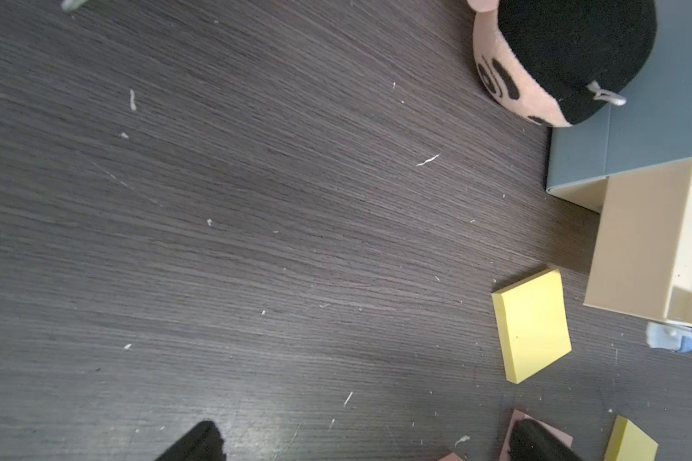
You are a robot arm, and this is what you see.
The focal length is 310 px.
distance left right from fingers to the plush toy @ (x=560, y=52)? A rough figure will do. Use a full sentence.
The left/right gap between the gripper fingers and the plush toy @ (x=560, y=52) measures 0.12 meters to the right.
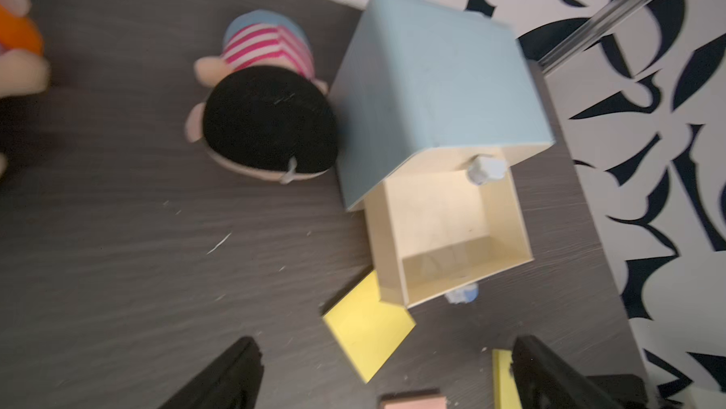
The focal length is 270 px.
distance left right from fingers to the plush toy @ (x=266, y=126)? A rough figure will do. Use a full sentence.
The left/right gap between the gripper fingers and the plush toy @ (x=266, y=126) measures 0.09 meters to the left.
